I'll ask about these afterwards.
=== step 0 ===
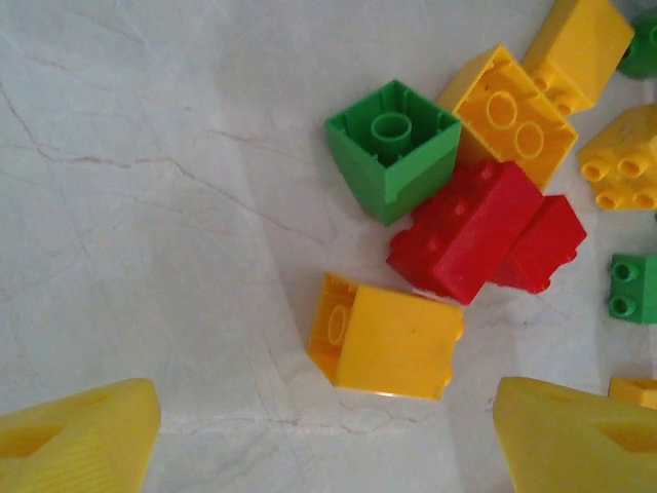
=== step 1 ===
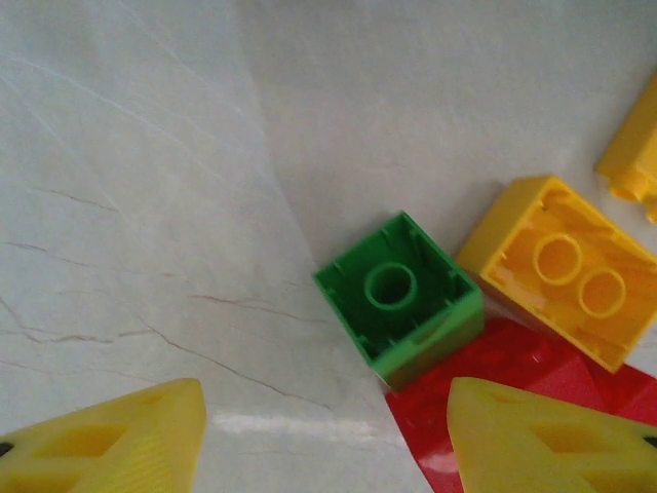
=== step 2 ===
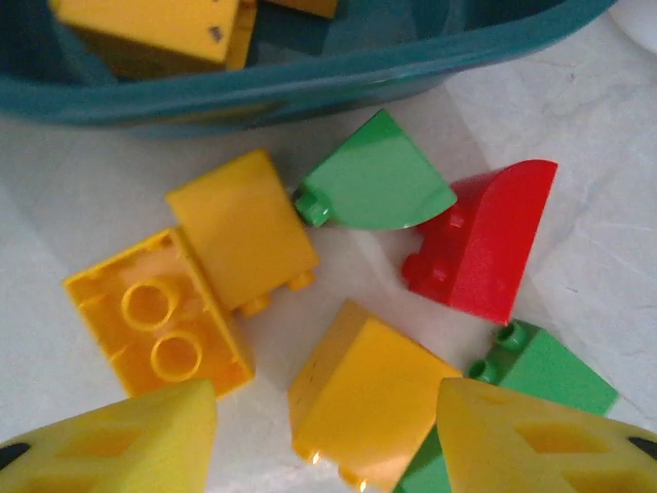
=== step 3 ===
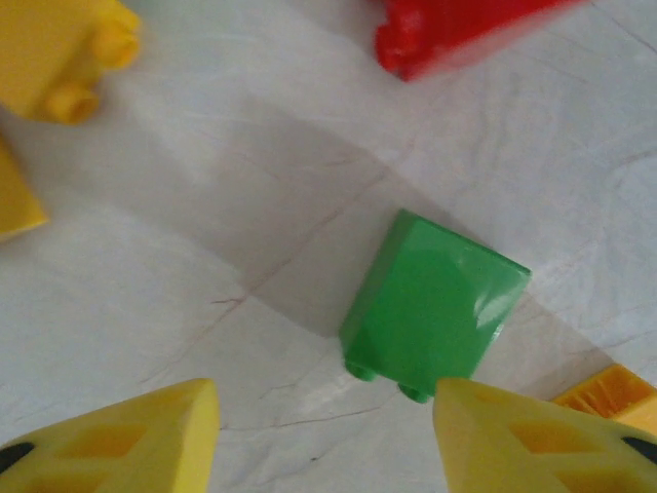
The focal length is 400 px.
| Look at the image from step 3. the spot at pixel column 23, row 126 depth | 9.6 cm |
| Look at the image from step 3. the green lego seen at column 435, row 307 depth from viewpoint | 9.4 cm |
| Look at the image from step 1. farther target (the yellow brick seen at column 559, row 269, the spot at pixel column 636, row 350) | The spot at pixel column 636, row 350 |
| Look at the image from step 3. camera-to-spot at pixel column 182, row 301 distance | 10.7 cm |
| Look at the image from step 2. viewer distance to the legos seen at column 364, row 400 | 10.6 cm |
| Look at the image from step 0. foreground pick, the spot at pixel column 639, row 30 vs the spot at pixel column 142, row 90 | The spot at pixel column 142, row 90 |
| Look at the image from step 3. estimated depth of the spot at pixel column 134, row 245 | 10.4 cm |
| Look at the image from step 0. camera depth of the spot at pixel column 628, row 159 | 15.7 cm |
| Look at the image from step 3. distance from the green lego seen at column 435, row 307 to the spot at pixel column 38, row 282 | 10.2 cm |
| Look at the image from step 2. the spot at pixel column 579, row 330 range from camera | 14.9 cm |
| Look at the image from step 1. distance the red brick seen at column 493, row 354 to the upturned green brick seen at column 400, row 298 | 3.0 cm |
